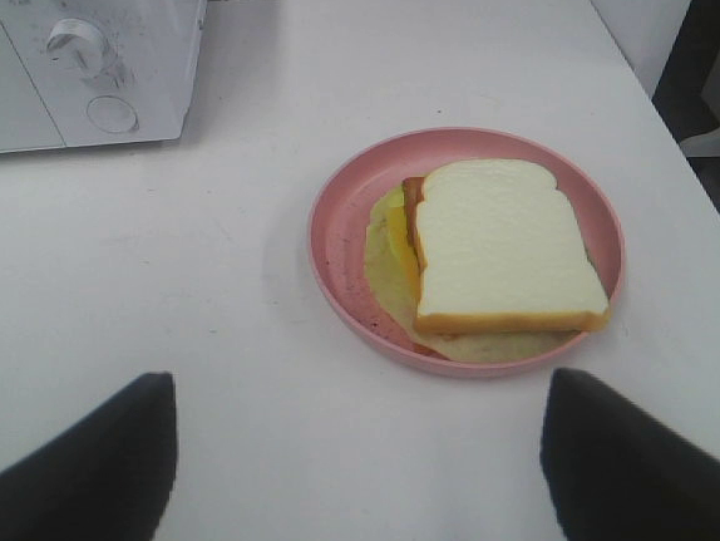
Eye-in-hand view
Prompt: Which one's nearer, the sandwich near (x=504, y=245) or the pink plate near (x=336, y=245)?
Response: Weighing the sandwich near (x=504, y=245) against the pink plate near (x=336, y=245) for camera distance, the nearer is the sandwich.

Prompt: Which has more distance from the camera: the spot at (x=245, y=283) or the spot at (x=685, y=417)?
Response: Between the spot at (x=245, y=283) and the spot at (x=685, y=417), the one that lies farther from the camera is the spot at (x=245, y=283).

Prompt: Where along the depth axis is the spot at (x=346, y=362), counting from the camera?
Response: The spot at (x=346, y=362) is at a depth of 399mm.

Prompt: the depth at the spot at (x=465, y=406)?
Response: Along the camera's viewing axis, the spot at (x=465, y=406) is 378mm out.

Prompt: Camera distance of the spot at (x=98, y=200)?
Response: The z-distance from the camera to the spot at (x=98, y=200) is 496mm.

